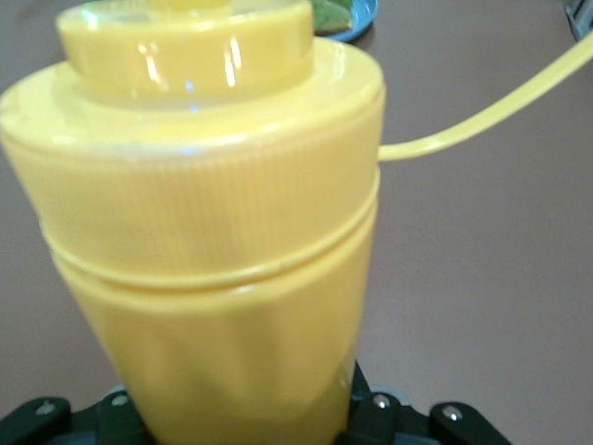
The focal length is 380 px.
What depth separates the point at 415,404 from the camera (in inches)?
12.06

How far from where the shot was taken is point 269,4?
0.068 meters

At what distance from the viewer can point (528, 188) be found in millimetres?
413

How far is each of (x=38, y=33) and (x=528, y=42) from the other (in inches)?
31.78

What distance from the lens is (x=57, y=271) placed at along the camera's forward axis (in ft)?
1.313

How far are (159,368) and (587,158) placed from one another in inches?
20.31

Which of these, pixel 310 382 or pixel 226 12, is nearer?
pixel 226 12

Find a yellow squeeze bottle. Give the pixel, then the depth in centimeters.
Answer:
[212, 234], 5.9 centimeters

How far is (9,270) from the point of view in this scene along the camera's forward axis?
0.405 metres

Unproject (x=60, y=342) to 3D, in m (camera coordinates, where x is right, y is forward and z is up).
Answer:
(-0.227, 0.357, -0.115)

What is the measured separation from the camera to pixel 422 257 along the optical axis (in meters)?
0.377

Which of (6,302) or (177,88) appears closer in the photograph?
(177,88)

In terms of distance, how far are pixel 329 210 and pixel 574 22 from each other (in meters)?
0.704

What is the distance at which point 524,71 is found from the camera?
51.8cm

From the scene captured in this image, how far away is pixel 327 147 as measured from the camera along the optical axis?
6.4 cm

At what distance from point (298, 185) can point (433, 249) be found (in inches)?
13.74

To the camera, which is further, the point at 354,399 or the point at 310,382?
the point at 354,399

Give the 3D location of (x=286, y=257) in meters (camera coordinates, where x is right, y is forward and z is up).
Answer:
(-0.002, 0.067, -0.006)
